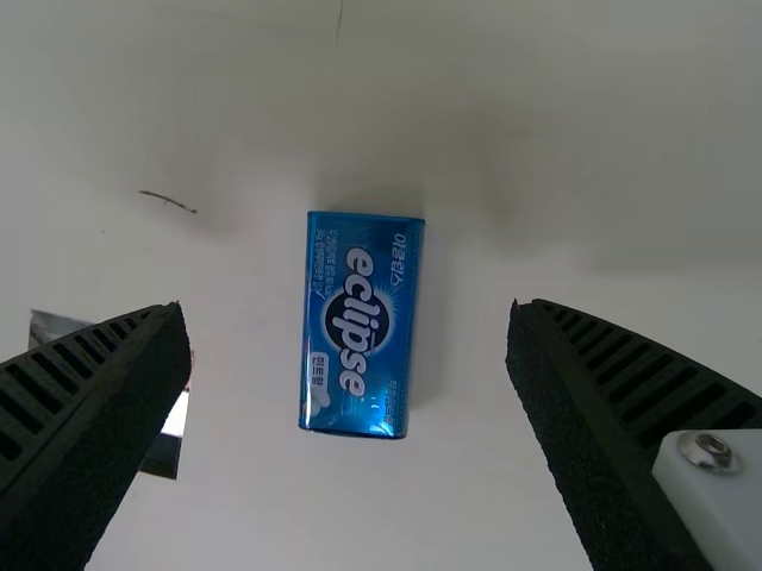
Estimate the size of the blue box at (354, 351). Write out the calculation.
Actual size ~ 7.6 cm
Endpoints: (348, 435), (366, 215)
Size in the image = sqrt((366 - 348)**2 + (435 - 215)**2) = 221 px
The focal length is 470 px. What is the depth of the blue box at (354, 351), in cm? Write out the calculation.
Distance from the camera = focal length * actual size / size in the image = 470 * 7.6 / 221 = 16.2 cm
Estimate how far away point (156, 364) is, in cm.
9.8
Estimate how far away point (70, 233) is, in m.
0.179
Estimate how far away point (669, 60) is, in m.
0.153
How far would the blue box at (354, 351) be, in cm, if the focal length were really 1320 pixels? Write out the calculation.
Distance from the camera = focal length * actual size / size in the image = 1320 * 7.6 / 221 = 45.4 cm
